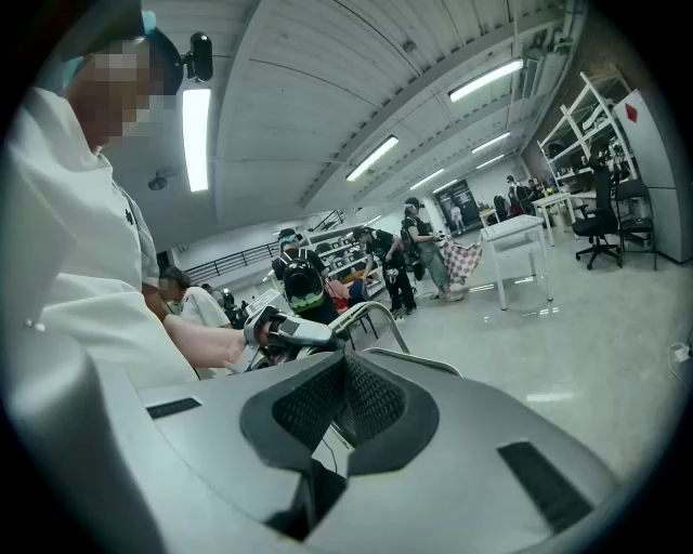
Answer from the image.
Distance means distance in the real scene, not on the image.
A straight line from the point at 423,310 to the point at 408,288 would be 0.39 m long.
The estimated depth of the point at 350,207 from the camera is 4.57 m.
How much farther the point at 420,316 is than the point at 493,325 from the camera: 0.88 m.
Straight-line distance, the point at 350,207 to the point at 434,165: 3.03 m.
